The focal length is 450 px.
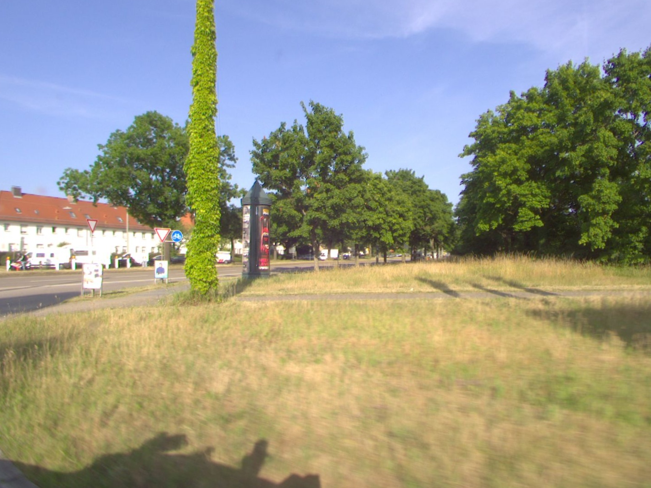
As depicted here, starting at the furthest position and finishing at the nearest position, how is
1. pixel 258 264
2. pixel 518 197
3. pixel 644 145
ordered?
1. pixel 518 197
2. pixel 644 145
3. pixel 258 264

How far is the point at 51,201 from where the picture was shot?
77.3 meters

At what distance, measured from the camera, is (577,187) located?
29.5 metres

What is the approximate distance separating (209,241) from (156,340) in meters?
5.76

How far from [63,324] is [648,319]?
36.6 feet

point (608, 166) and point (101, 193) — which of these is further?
point (101, 193)

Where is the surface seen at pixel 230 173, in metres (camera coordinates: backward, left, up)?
(-43.26, 9.06, 6.47)

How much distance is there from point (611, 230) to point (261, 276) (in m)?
19.5

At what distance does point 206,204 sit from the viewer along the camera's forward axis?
41.0 feet

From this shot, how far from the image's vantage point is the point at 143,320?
9.01 metres

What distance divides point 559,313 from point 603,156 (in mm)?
18241

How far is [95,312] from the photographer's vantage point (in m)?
11.4

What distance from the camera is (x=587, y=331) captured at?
27.6 feet

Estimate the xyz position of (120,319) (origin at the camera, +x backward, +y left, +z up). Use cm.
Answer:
(-932, 428, -151)

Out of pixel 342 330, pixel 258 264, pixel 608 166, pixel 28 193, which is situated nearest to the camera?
pixel 342 330

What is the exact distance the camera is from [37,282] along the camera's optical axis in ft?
81.5

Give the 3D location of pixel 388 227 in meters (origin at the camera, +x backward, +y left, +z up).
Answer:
(-41.15, -5.69, 1.43)

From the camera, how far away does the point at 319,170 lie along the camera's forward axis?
30.0 metres

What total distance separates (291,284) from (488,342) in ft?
37.9

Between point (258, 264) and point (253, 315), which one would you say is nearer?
point (253, 315)

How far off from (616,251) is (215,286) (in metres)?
24.6

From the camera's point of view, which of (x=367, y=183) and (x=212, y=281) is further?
(x=367, y=183)

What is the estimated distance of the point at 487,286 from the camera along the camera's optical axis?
1858cm
